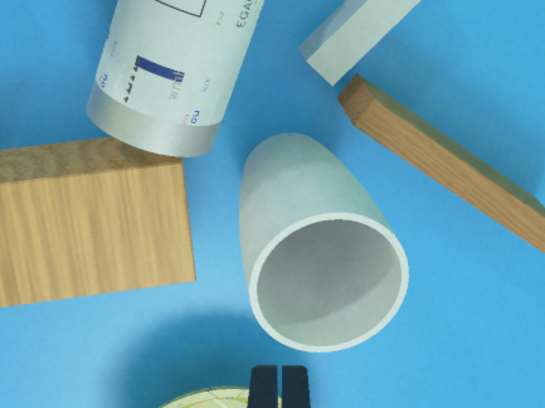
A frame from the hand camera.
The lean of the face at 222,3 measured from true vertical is 74 deg.
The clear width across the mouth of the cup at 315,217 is 2in.
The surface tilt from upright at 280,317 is 1 deg.
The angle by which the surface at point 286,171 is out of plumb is 5 deg.
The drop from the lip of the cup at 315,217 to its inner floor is 4in.
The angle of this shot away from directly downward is 29 deg.
